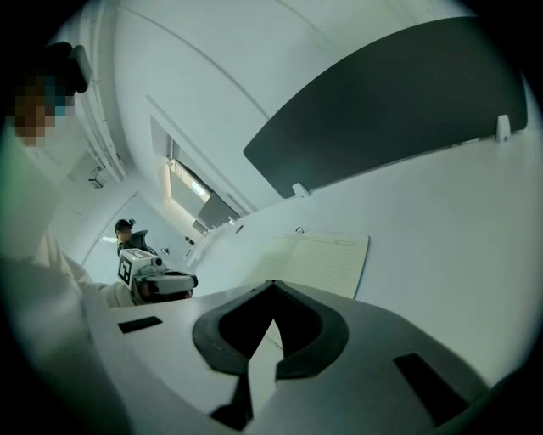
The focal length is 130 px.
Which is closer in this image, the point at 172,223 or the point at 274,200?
the point at 274,200

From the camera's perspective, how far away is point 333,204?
31.9 cm

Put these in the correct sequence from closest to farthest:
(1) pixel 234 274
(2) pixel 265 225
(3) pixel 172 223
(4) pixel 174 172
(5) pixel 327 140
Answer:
(5) pixel 327 140
(1) pixel 234 274
(2) pixel 265 225
(4) pixel 174 172
(3) pixel 172 223

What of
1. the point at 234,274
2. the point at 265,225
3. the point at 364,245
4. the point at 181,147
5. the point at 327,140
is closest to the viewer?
the point at 364,245

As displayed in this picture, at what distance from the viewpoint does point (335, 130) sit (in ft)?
0.809

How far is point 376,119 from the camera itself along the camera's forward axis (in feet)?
0.606

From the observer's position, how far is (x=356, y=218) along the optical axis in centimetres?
23.8

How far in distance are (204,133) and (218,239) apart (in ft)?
2.325

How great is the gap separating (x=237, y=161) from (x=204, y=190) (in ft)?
3.410

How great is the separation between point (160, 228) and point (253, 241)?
2573 mm

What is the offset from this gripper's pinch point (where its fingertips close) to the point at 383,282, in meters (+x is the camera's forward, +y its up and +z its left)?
(0.027, -0.036, -0.158)

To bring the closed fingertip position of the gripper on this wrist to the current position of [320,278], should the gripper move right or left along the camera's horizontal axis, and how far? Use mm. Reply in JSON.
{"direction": "right", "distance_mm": 90}

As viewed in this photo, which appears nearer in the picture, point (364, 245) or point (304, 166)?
point (364, 245)

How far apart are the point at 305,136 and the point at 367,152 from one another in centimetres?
15.8

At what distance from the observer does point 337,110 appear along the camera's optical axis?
8.35 inches

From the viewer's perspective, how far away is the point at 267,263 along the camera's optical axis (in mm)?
342

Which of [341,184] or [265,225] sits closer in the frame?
[341,184]

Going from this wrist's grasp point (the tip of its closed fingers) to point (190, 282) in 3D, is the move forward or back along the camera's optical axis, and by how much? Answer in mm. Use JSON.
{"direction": "forward", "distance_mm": 94}

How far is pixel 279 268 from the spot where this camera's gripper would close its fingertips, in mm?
206

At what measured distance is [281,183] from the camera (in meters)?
0.449

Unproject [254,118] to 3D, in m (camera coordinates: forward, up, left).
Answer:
(0.412, 0.378, 0.075)

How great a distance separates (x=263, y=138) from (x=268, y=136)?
0.065 feet

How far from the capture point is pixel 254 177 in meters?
0.652

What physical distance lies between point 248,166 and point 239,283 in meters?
0.523

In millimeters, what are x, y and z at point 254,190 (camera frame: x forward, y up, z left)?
(730, 158, 110)

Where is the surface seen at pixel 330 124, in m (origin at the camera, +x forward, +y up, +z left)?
(0.242, 0.215, -0.130)

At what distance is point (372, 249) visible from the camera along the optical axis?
17.7 centimetres
